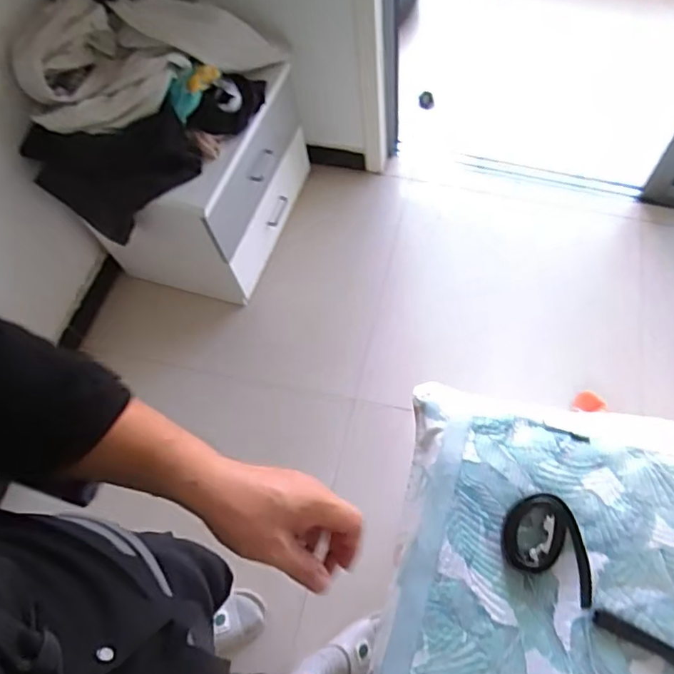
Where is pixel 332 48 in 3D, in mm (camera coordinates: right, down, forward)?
(-8, -743, 1412)

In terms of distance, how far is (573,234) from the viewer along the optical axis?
1.782 meters

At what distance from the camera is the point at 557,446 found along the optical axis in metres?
1.019

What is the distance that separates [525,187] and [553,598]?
53.76 inches

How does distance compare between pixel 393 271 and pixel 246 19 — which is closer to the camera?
pixel 246 19

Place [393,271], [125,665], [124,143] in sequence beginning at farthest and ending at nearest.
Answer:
[393,271], [124,143], [125,665]

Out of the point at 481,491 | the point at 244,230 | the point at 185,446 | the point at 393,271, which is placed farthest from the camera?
the point at 393,271

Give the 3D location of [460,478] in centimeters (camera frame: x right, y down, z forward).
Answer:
(22.9, 25.4, 101.5)

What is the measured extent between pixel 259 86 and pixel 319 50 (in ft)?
0.614

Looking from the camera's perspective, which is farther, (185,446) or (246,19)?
(246,19)

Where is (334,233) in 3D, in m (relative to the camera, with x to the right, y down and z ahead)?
(0.003, -0.351, 1.886)

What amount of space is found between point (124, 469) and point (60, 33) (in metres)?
1.063

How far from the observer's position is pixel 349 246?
189.6cm

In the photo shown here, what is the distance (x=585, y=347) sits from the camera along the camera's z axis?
1.738 m

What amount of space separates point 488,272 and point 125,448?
5.201ft

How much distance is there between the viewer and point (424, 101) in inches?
78.62

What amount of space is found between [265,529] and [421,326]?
1415 mm

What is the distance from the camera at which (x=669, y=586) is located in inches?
35.06

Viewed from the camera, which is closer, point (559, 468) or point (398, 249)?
point (559, 468)

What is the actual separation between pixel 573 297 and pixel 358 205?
0.797 metres

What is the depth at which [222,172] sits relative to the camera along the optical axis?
1320mm

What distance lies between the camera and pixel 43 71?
1.218 meters

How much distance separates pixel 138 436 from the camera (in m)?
0.471
